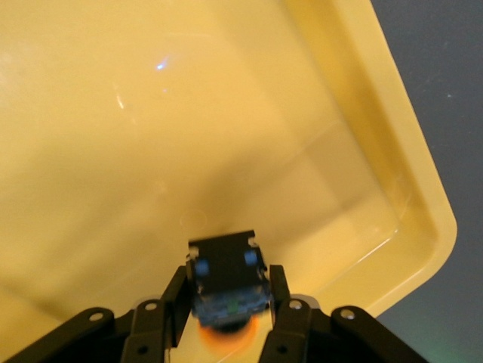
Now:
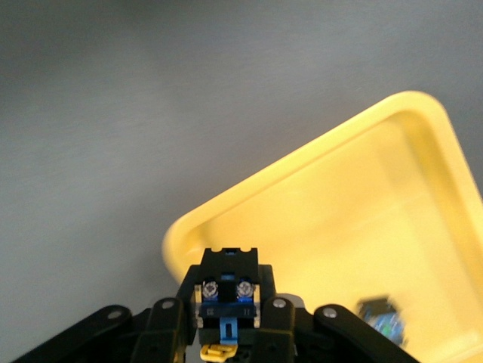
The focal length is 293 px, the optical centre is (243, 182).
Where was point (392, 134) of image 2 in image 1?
out of view
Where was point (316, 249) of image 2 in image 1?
[56, 126]
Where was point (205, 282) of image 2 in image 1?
moved
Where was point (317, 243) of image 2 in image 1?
[51, 111]
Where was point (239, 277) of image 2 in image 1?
moved
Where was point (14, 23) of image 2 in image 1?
out of view
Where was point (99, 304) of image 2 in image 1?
out of view
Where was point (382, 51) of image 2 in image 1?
out of view
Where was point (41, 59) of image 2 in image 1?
out of view
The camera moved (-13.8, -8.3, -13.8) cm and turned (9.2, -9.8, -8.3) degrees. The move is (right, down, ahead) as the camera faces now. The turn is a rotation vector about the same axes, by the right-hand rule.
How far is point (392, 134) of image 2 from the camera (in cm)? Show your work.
In image 1: out of view, so can't triangulate
Estimated depth ≈ 27.0 cm
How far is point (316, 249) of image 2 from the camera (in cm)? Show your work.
In image 1: (56, 126)
Lens distortion: small
Corrected for the turn = (56, 126) rotated by (-9.2, 9.8, 8.3) degrees = (129, 156)
Shift in x = 129 − 316 = -187 px
Pixels from centre = 129 − 243 = -114 px
Depth = (focal length × move right − pixels from centre × move ahead) ÷ shift = (293 × (-13.8) − (-114) × (-13.8)) ÷ (-187) = (-4043.4 − 1573.2) ÷ (-187) = -5616.6 ÷ (-187) = 30.0 cm
